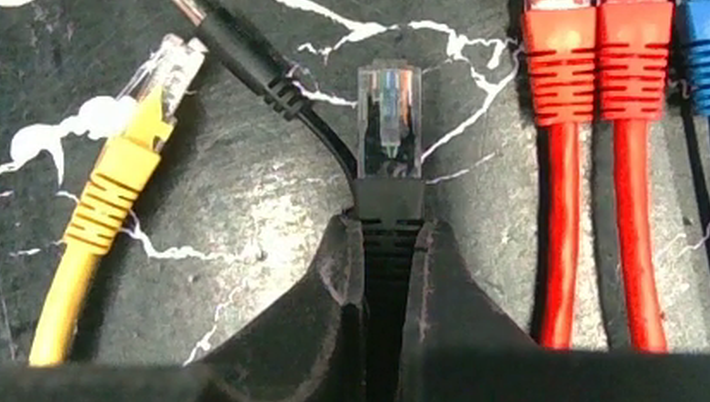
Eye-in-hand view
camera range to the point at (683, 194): 0.15m
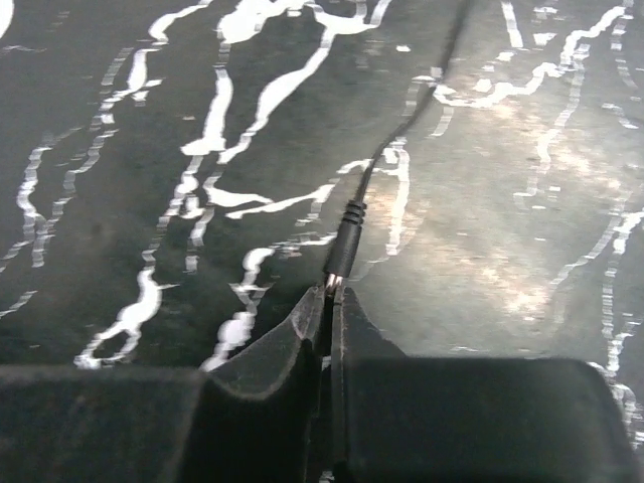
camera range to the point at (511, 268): 0.15m
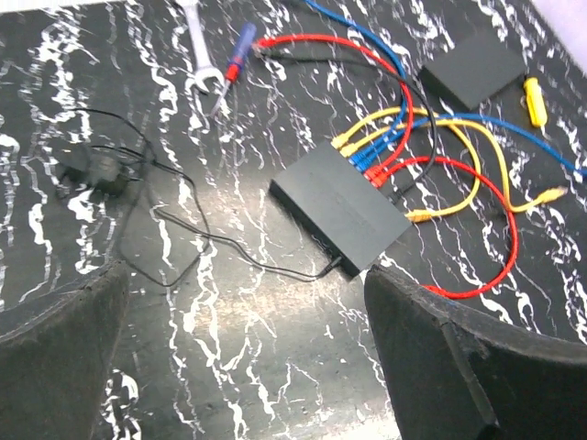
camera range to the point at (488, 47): 0.68m
